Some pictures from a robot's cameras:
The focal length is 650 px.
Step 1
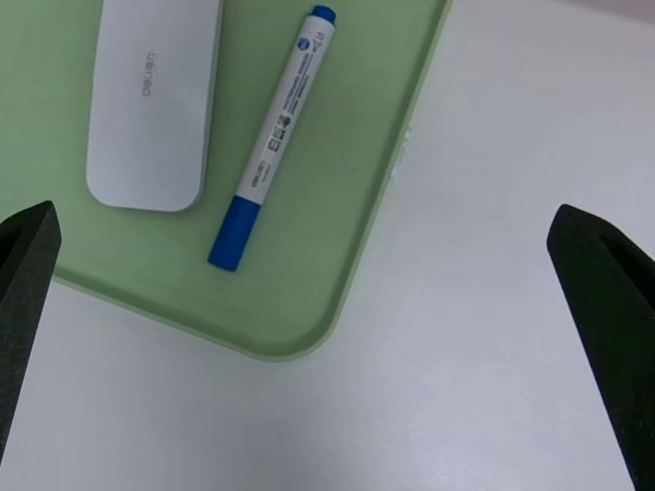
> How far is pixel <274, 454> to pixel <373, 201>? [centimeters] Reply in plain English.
Straight line: 14.4cm.
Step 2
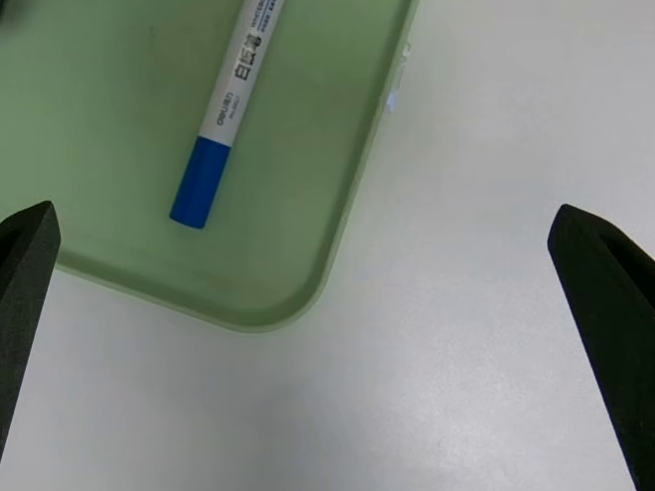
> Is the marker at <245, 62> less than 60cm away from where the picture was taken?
yes
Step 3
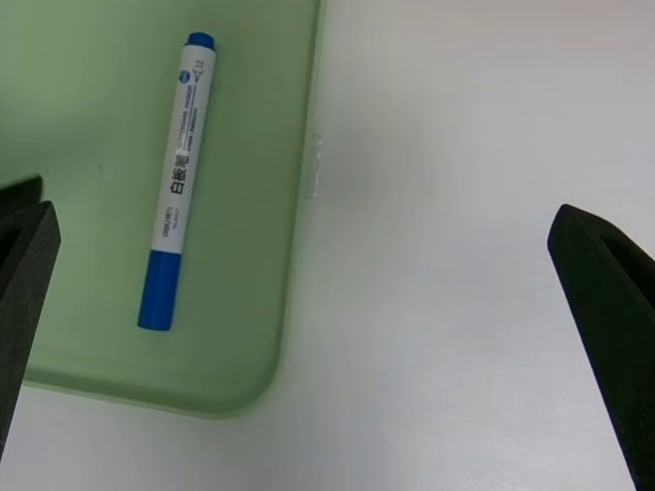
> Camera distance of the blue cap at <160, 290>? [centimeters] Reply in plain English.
Looks like 30.2cm.
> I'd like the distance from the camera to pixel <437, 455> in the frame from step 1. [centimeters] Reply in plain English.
Somewhere near 34.0cm.
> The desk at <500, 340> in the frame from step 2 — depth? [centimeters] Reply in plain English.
Close to 29.1cm.
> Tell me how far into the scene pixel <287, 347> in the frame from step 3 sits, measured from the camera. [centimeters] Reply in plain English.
Estimated at 30.8cm.
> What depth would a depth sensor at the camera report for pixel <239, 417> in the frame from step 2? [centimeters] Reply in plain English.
About 29.6cm from the camera.
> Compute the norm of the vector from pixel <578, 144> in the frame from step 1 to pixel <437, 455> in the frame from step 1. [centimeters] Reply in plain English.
17.4cm or so.
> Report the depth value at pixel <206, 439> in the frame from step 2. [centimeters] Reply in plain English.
The depth is 29.7cm.
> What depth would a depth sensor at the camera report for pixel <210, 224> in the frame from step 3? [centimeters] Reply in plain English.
It's about 31.4cm away.
